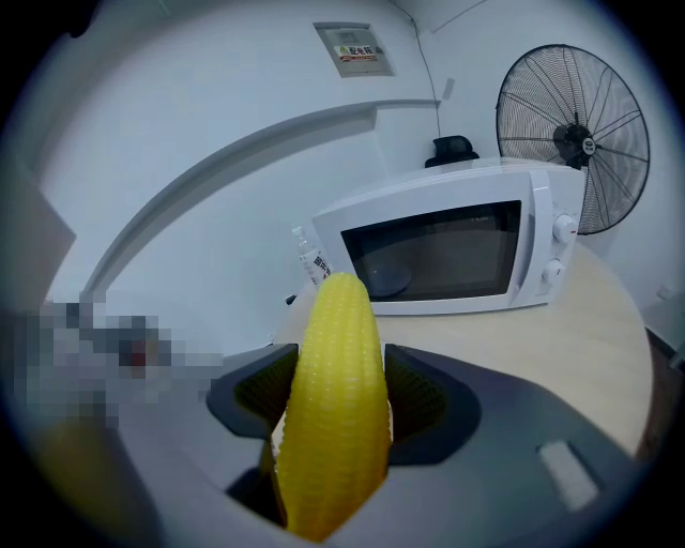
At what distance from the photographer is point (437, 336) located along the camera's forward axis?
0.265 meters

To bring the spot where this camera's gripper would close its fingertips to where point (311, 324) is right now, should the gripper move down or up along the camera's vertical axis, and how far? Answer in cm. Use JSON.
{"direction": "up", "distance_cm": 2.0}

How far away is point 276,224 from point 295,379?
1077mm

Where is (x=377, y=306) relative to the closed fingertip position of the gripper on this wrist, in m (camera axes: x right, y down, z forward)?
(0.079, 0.029, 0.227)

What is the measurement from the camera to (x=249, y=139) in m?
0.689

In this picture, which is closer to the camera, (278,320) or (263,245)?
(263,245)

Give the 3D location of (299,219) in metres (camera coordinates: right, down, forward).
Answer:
(-0.298, -0.324, 1.041)

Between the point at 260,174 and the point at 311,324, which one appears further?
the point at 260,174

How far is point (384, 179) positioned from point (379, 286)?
1.120m

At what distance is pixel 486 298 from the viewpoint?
0.749 feet

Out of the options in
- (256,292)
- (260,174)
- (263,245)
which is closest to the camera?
(260,174)

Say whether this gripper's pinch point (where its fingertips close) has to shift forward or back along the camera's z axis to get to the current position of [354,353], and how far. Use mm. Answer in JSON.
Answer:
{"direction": "back", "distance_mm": 32}

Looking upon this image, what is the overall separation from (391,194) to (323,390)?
216 mm

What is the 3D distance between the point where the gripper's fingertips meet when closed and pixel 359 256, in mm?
191

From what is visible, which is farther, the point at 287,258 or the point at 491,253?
the point at 287,258

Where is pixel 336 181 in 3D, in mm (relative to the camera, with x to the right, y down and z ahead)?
(-46, -595, 1029)

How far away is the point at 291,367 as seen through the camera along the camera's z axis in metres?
0.077

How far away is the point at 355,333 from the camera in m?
0.083

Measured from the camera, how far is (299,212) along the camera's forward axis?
1.024m

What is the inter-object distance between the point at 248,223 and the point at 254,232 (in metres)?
0.072

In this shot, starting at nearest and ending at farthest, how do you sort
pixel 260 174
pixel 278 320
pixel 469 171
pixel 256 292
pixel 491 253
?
pixel 469 171 → pixel 491 253 → pixel 260 174 → pixel 256 292 → pixel 278 320

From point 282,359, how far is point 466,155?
160.0 centimetres

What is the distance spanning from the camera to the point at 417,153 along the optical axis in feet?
3.310

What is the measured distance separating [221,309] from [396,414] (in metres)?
1.415

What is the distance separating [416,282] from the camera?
0.891 ft

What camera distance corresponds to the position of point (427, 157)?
1035 mm

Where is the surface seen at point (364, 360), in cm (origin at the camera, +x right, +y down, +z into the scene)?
(1.0, 4.6, 7.4)
